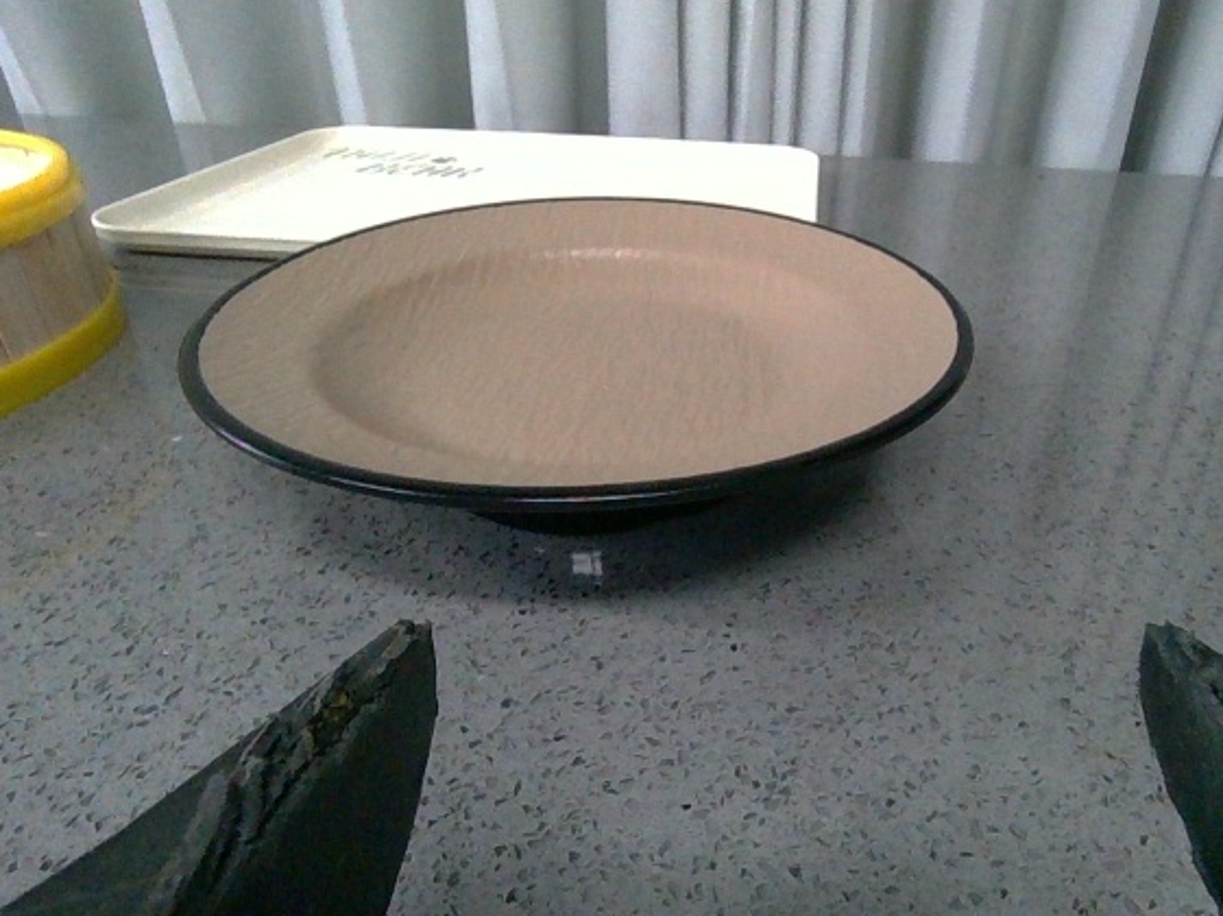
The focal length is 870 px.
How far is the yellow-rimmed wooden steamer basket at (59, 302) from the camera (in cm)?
33.6
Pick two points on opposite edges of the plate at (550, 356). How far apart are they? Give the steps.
Actual span ≈ 20.6 cm
Opposite edges: (181, 378), (971, 334)
Span in the image = √((971 - 181)² + (378 - 334)²) = 791 px
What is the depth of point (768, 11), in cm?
62.7
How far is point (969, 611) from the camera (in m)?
0.22
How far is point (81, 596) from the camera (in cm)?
21.8
